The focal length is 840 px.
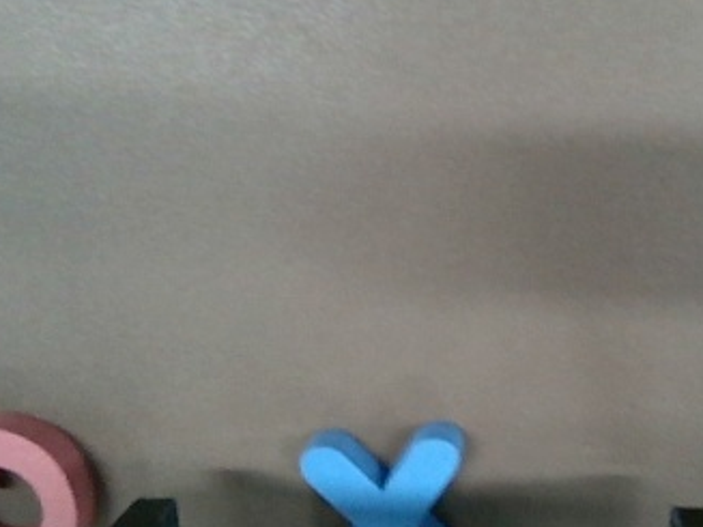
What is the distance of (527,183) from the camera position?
5.68 inches

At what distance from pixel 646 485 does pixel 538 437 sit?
0.02 m

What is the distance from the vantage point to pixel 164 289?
0.527 ft

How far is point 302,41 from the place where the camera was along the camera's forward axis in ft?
0.48

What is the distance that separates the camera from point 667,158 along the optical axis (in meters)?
0.14

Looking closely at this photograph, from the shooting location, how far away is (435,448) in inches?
5.90

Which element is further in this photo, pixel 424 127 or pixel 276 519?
pixel 276 519

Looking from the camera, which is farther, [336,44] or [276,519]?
[276,519]

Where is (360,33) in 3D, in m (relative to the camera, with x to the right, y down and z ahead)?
(0.002, -0.040, 0.144)

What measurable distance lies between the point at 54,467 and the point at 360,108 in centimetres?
8.7

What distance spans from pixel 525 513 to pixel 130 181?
96mm

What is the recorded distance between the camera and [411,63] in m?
0.14

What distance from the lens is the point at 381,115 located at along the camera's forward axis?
0.479 feet

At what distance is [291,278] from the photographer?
15.6 cm

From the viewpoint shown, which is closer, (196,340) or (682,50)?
(682,50)

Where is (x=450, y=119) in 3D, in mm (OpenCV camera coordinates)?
(17, -25, 144)

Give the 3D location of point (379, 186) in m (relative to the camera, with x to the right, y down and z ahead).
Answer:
(0.005, -0.014, 0.149)

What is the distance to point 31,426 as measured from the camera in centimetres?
16.8

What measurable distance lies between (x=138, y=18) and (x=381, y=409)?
0.270 ft

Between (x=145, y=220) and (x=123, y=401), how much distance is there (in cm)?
3.6

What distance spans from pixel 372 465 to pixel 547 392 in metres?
0.04
